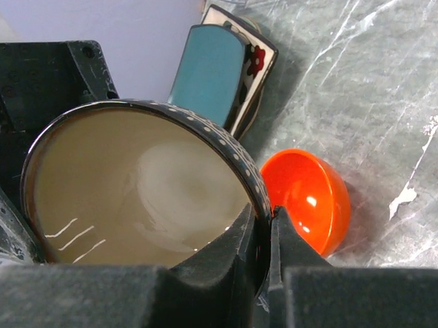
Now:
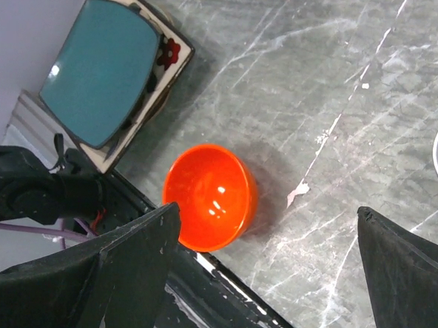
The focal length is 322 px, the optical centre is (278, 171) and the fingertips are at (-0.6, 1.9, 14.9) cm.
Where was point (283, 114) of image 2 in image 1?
[379, 106]
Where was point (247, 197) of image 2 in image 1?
[332, 207]
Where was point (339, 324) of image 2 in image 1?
out of view
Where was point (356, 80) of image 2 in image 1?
out of view
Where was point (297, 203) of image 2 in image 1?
[401, 214]
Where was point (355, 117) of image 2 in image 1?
out of view
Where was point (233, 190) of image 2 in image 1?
[322, 201]
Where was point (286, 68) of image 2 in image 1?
[379, 49]
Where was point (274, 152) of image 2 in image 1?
[370, 152]
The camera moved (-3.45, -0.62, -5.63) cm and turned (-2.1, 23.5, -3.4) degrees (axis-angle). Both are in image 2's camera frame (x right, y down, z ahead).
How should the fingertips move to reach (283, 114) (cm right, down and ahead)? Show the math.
In image 1: (379, 106)
Lens distortion: small
Corrected for the turn = (379, 106) rotated by (2.1, -23.5, 3.4) degrees = (248, 99)
Parallax in x = 248 − 283 = -35 px
Pixels from centre = 248 − 278 = -30 px
Depth = (focal length × move right − pixels from centre × move ahead) ÷ parallax = (322 × (-3.45) − (-30) × (-5.63)) ÷ (-35) = (-1110.9 − 168.9) ÷ (-35) = -1279.8 ÷ (-35) = 36.6 cm
Right of the camera = (x − centre x) × depth ÷ focal length = (283 − 278) × 36.6 ÷ 322 = 0.6 cm
Down from the camera = (y − centre y) × depth ÷ focal length = (114 − 171) × 36.6 ÷ 322 = -6.5 cm
Offset = (right, down, depth) − fingertips = (0.6, -6.5, 36.6) − (-0.6, 1.9, 14.9) = (1.2, -8.4, 21.7) cm
Between the fingers? no
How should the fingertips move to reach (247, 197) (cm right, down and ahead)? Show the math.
In image 1: (332, 207)
Lens distortion: small
Corrected for the turn = (332, 207) rotated by (2.1, -23.5, 3.4) degrees = (196, 195)
Parallax in x = 196 − 247 = -51 px
Pixels from centre = 196 − 278 = -82 px
Depth = (focal length × move right − pixels from centre × move ahead) ÷ parallax = (322 × (-3.45) − (-82) × (-5.63)) ÷ (-51) = (-1110.9 − 461.66) ÷ (-51) = -1572.56 ÷ (-51) = 30.8 cm
Right of the camera = (x − centre x) × depth ÷ focal length = (247 − 278) × 30.8 ÷ 322 = -3.0 cm
Down from the camera = (y − centre y) × depth ÷ focal length = (197 − 171) × 30.8 ÷ 322 = 2.5 cm
Offset = (right, down, depth) − fingertips = (-3.0, 2.5, 30.8) − (-0.6, 1.9, 14.9) = (-2.4, 0.6, 15.9) cm
Between the fingers? no
